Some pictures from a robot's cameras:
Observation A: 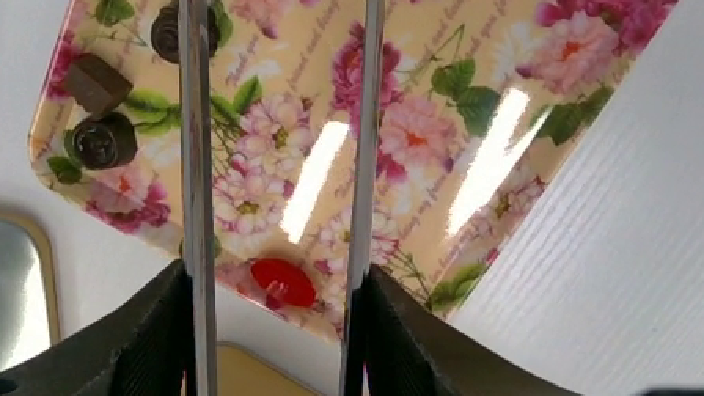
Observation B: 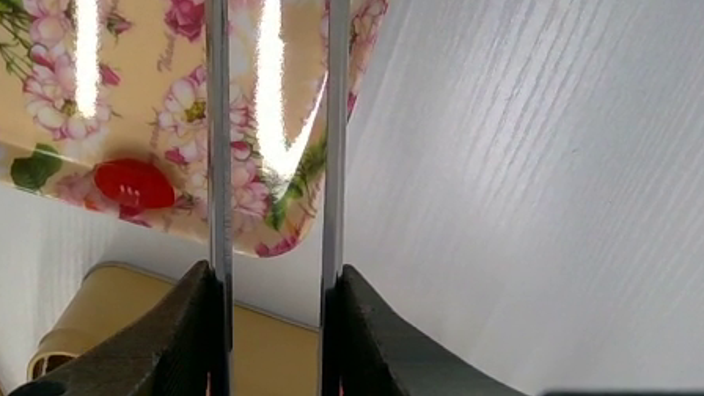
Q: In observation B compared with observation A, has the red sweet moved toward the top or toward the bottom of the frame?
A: Toward the top.
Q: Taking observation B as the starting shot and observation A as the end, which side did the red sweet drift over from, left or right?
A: Left.
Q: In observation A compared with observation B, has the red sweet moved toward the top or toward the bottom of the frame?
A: Toward the bottom.
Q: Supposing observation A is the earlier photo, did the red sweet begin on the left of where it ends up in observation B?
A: No.
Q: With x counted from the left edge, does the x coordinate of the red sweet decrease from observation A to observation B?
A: Yes.
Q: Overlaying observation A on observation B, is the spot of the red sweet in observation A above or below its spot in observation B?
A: Below.
